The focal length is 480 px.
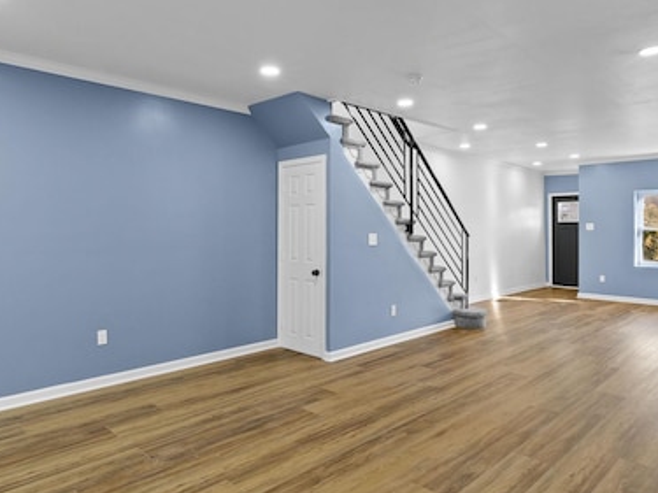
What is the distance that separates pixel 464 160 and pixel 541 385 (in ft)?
17.1

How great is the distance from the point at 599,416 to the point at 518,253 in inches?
273

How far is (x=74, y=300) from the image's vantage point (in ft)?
13.1

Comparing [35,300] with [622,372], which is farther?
[622,372]

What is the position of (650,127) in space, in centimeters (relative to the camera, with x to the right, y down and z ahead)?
(409, -153, 611)

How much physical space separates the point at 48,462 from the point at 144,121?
2924 millimetres

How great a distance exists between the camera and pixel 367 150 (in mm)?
6708

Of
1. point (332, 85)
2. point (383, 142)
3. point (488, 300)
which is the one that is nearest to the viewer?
point (332, 85)

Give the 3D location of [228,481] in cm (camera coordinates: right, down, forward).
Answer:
(-55, 128, 262)

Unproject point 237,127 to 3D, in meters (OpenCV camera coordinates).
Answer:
(-0.99, -1.30, 5.13)

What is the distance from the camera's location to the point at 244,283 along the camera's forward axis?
520 centimetres

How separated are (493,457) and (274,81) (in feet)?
11.4

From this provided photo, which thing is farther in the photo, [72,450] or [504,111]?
[504,111]

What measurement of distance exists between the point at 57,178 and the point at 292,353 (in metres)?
2.89

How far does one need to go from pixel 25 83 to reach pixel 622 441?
505 centimetres

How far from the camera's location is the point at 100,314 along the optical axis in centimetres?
415

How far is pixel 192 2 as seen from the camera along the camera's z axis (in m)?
2.84

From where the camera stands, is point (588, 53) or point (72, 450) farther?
point (588, 53)

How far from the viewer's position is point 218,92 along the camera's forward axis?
464 centimetres

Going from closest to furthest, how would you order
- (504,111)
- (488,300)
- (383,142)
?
(504,111) < (383,142) < (488,300)

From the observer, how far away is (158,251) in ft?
14.8

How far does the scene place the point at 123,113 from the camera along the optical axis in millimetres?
4293

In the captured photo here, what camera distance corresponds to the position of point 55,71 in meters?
3.88
